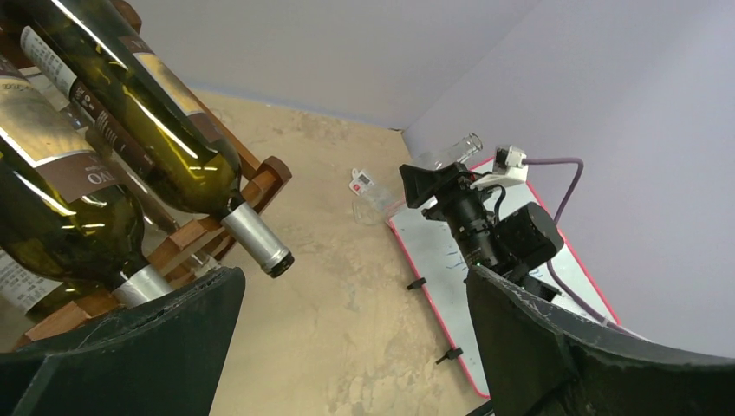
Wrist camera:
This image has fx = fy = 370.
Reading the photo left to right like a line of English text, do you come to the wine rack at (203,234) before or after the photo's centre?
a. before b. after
a
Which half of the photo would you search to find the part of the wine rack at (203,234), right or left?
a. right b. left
b
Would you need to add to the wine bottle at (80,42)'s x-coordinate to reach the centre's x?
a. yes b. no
a
